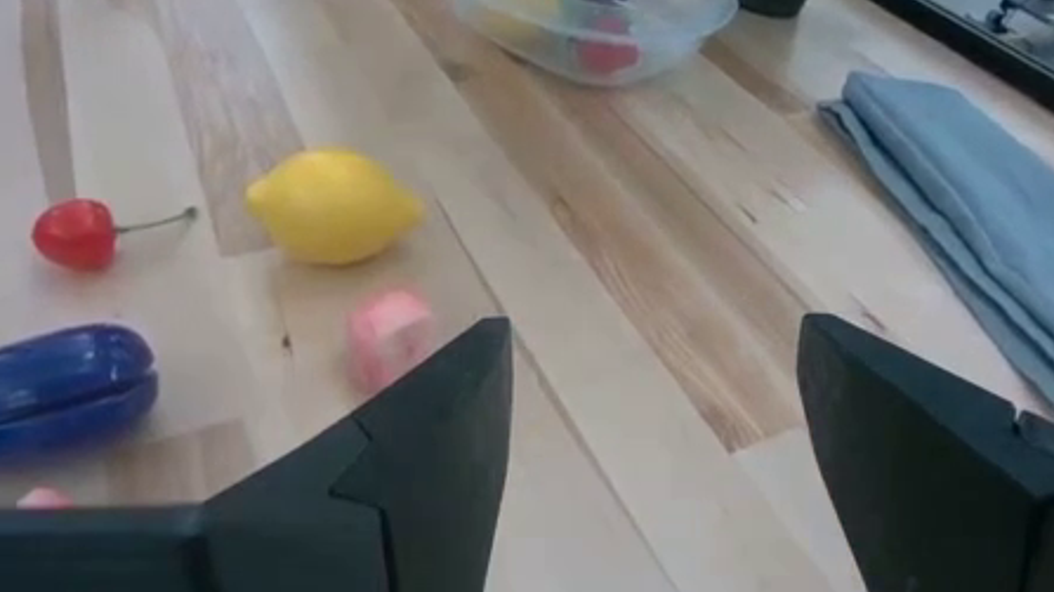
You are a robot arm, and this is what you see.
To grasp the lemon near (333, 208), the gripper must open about 2 inches.
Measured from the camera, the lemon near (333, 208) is 11 inches away.
